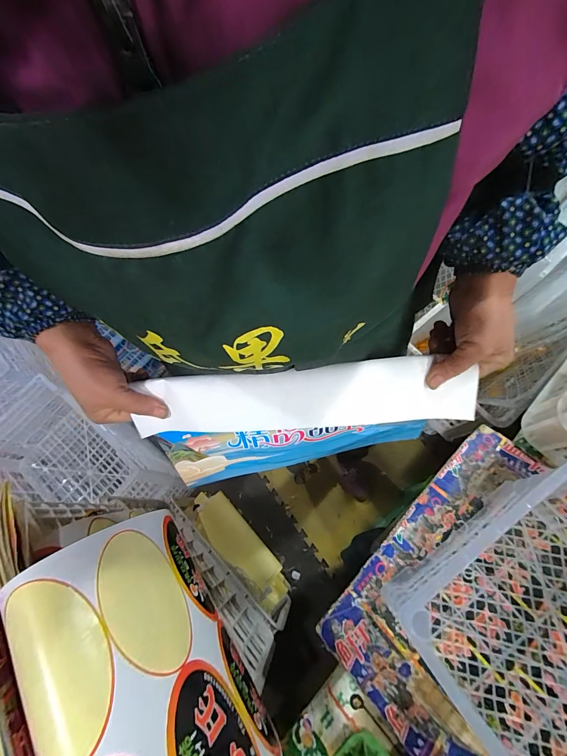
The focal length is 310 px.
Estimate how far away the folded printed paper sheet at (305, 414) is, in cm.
42.4
